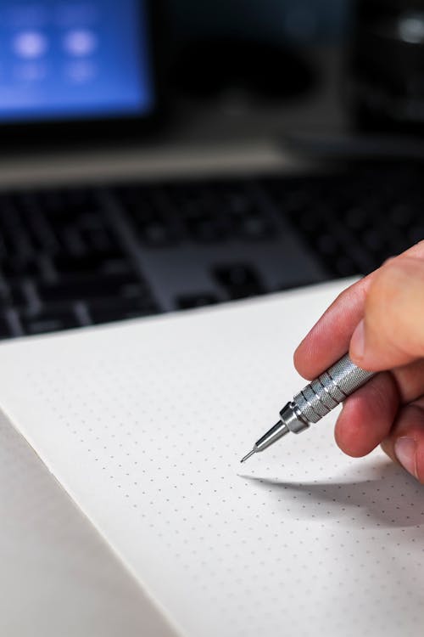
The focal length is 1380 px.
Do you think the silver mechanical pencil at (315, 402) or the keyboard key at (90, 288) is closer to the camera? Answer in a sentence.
The silver mechanical pencil at (315, 402) and the keyboard key at (90, 288) differ in depth, and the closer of them is the silver mechanical pencil.
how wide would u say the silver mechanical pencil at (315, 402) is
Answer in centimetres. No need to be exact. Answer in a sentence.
The physical width of the silver mechanical pencil at (315, 402) comes out to 1cm.
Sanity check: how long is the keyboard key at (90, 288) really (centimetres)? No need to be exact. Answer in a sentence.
In the real world, the longest dimension of the keyboard key at (90, 288) is about 4cm.
